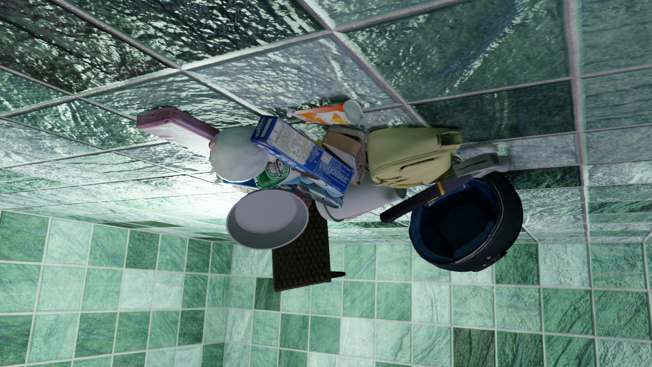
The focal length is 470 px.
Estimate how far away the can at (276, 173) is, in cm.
98.7
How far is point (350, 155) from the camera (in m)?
0.944
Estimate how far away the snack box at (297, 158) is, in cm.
89.5
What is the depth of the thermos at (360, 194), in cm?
121.7
